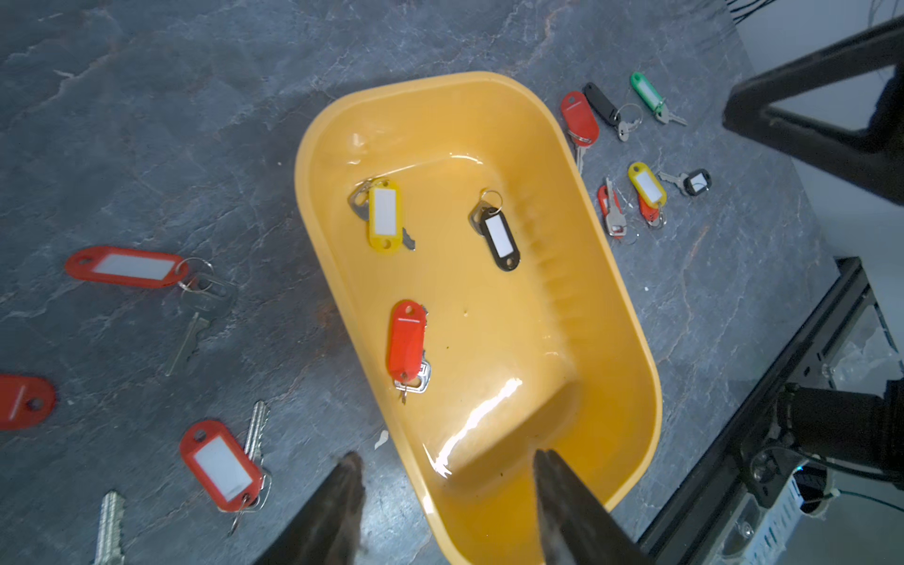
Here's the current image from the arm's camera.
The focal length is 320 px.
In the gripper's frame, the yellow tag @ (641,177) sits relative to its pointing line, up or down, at 0.04 m up.
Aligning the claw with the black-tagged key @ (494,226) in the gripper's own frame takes 0.04 m right and 0.02 m up.
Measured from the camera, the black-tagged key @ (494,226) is 0.24 m away.
